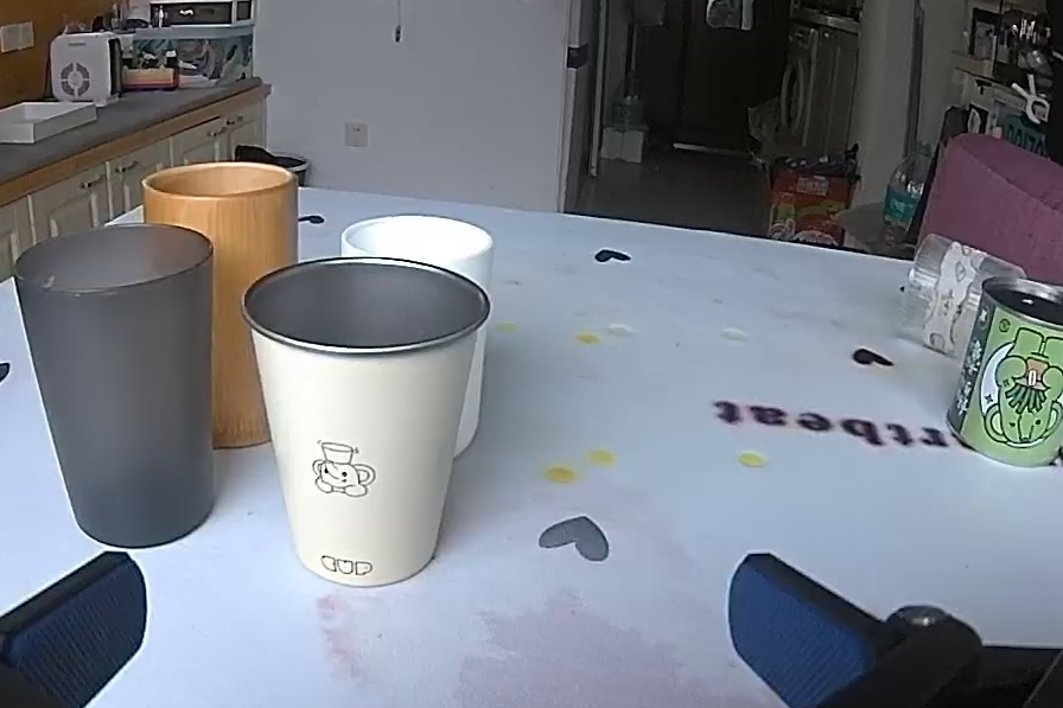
To put the grey cup near (118, 380) where the white cup near (419, 279) is, should it go right or left in the photo?
right
Without touching the camera, which way should the cream cup near (364, 421) be moved sideways so that it's centred horizontally in the frame?
right
Is the cream cup near (364, 421) too wide for a parallel gripper with a 0.1 m stroke?
no
For moving the cream cup near (364, 421) to the white cup near (419, 279), state the direction in the image: up or down.
up
